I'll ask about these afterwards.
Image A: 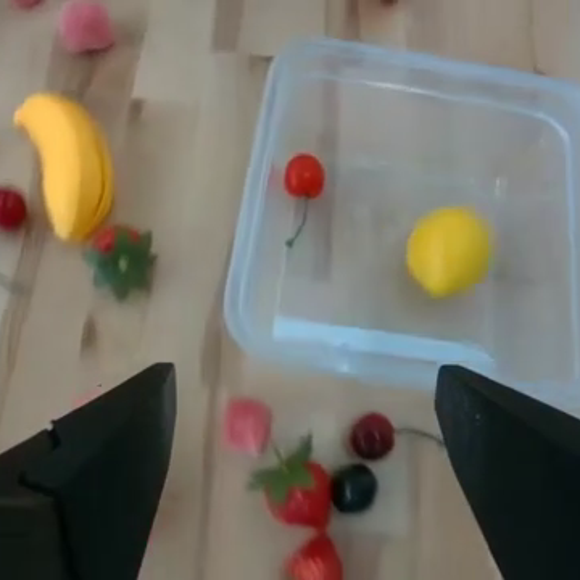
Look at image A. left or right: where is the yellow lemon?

right

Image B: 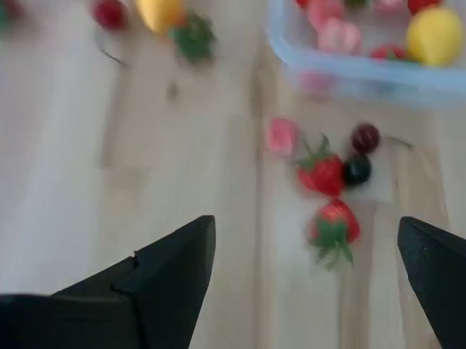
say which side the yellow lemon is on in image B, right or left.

right

